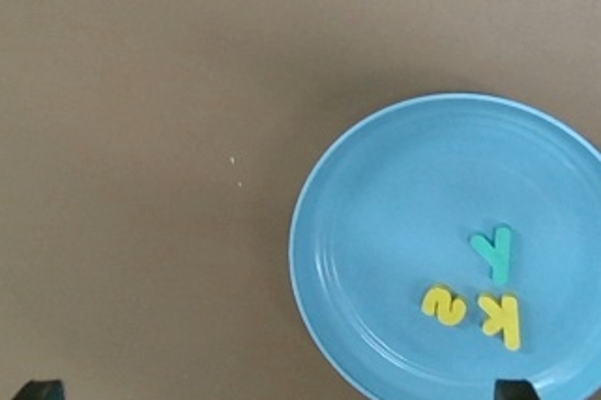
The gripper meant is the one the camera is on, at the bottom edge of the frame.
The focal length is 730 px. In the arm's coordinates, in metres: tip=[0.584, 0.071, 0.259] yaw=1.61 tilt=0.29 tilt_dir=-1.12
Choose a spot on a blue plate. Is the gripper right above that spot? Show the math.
Blue plate: pixel (440, 171)
Where the gripper would land: (430, 142)
Gap right in the image ≈ 0.006 m
Gap up in the image ≈ -0.017 m
Image right, in the arm's axes = (cos(yaw), sin(yaw)) = (cos(1.61), sin(1.61)) = (-0.039, 0.999)
Image up, in the arm's axes = (-sin(yaw), cos(yaw)) = (-0.999, -0.039)
Move = gap right · image right + gap up · image up = 0.006 · (-0.039, 0.999) + (-0.017) · (-0.999, -0.039) = (0.017, 0.007) m
Target = tip + move = (0.584, 0.071) + (0.017, 0.007) = (0.601, 0.078) m
Distance to move = √(0.017² + 0.007²) = 0.018 m
Lined up (within 0.02 m)? 0.018 < 0.02, so yes
